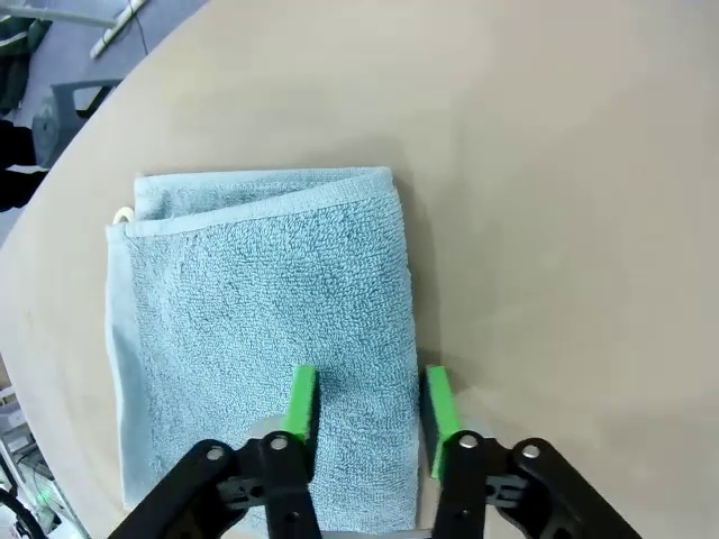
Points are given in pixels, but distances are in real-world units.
est. distance the spot at pixel 342,436 to the spot at pixel 238,215: 96 mm
the spot at pixel 649,101 camera depth: 103 mm
closest between the spot at pixel 153,321 and the spot at pixel 238,215: The spot at pixel 238,215
line length the spot at pixel 649,101 to the spot at pixel 153,321: 238 mm
